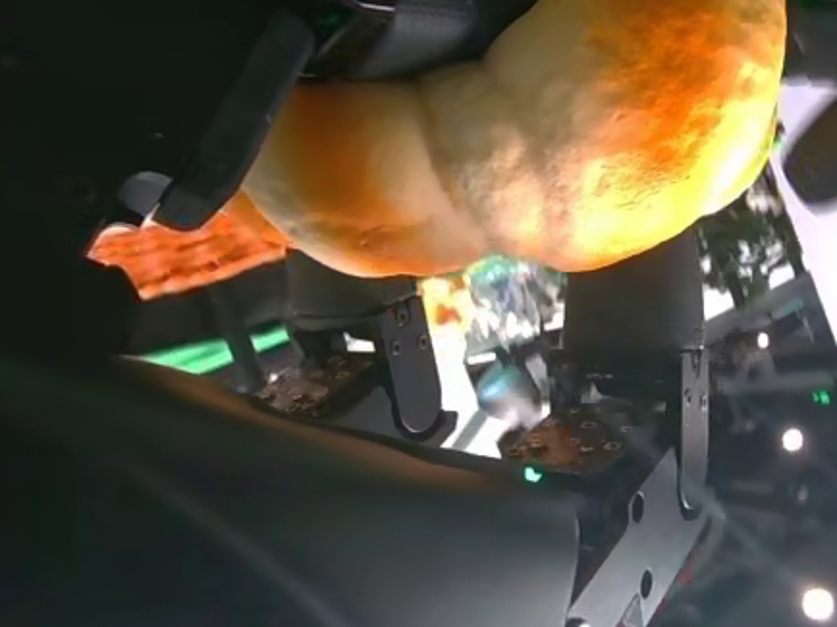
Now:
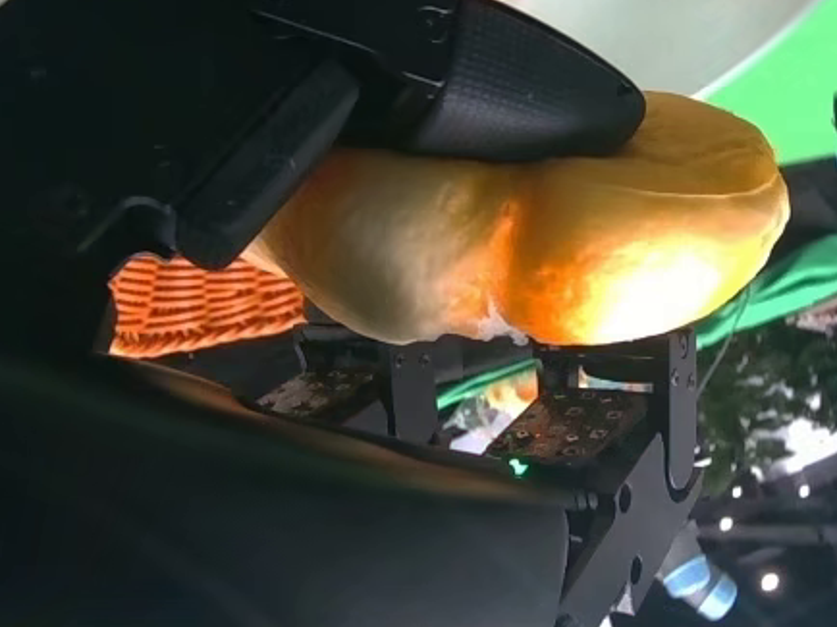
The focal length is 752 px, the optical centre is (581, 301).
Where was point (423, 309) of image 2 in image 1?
moved
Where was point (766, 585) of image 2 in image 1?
hidden
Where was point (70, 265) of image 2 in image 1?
on the gripper
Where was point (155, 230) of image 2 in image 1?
on the gripper
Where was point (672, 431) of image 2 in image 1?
on the gripper
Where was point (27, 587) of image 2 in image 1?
on the gripper
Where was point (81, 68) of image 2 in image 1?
on the gripper
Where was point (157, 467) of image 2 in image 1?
on the gripper
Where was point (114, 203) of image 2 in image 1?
on the gripper
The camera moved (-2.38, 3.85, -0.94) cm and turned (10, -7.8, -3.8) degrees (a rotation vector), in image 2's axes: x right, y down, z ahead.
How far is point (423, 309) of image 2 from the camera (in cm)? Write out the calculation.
Same point in image 1: it moved, so can't triangulate
Depth ≈ 9.0 cm
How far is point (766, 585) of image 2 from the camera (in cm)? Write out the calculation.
Same point in image 1: hidden, so can't triangulate
Depth ≈ 528.2 cm
